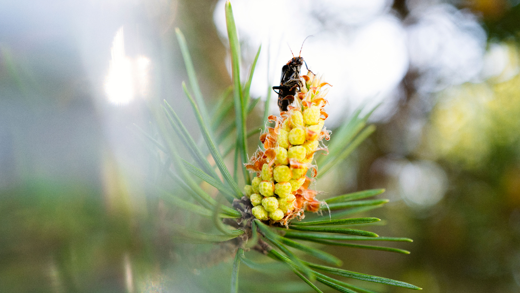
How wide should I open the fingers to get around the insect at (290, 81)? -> The insect at (290, 81): about 0.5 centimeters.
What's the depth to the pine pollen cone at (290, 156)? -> It's 5.0 centimeters away.
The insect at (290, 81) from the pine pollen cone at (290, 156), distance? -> My estimate is 1.6 centimeters.
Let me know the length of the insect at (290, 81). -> It's about 1.6 centimeters long.
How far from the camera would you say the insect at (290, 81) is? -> 5.5 centimeters from the camera.
